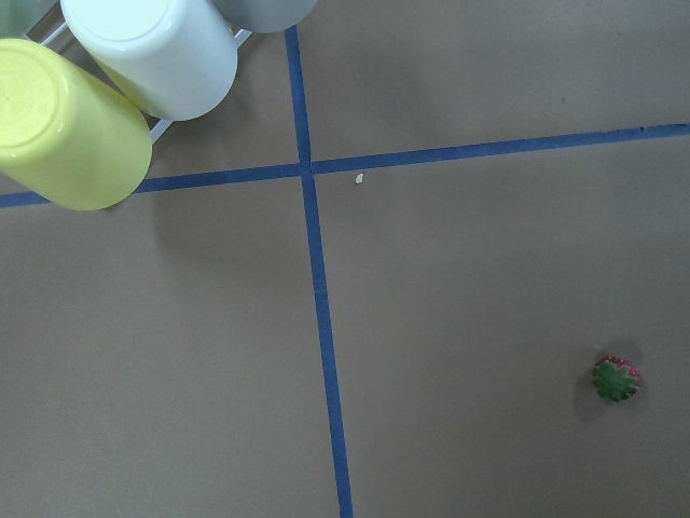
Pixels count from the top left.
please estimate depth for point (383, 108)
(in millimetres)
About 385 mm.
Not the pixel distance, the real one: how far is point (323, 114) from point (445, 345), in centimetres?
Around 19.8 cm.
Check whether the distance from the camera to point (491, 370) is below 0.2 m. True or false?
false
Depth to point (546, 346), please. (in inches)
Somewhere near 15.0 in.
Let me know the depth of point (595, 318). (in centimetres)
Roughly 38.5 cm.
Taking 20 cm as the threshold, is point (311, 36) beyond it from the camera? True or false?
true
